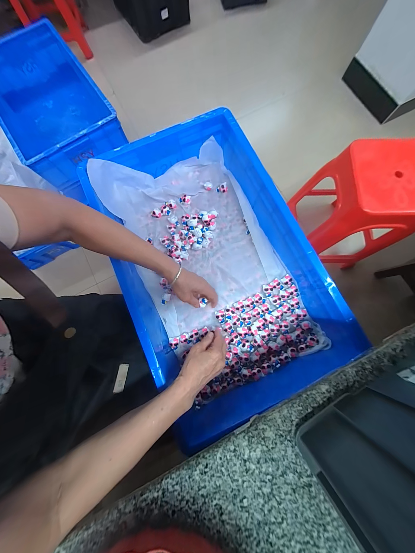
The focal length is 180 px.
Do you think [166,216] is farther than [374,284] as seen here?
No

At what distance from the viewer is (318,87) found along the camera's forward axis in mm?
1315

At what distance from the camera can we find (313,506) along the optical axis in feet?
0.667

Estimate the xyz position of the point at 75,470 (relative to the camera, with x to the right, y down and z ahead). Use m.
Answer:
(-0.172, 0.253, 0.231)

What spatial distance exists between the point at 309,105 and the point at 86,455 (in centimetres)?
214.9

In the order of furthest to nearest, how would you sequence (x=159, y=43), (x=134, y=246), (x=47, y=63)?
(x=159, y=43), (x=47, y=63), (x=134, y=246)

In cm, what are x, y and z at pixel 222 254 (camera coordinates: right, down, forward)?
(4.1, -6.0, 49.7)

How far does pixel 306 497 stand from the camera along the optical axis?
0.205m

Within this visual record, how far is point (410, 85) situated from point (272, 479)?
1.863 m

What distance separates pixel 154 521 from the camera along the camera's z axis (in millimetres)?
201

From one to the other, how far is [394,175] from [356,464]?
781 mm

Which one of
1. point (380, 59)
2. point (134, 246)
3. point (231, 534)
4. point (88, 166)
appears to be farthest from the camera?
point (380, 59)

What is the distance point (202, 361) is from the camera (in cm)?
32.2

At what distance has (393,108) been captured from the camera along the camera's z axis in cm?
108.6

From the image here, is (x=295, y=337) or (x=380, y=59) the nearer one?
(x=295, y=337)

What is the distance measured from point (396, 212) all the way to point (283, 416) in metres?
0.697

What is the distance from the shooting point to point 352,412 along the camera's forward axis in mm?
197

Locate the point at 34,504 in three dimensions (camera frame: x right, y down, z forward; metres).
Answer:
(-0.189, 0.248, 0.193)

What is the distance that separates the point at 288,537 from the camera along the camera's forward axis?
197 mm

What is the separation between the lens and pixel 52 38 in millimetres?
852

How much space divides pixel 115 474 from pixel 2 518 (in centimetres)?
10.3

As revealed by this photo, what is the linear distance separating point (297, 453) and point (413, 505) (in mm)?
114

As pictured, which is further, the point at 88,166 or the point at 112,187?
the point at 112,187
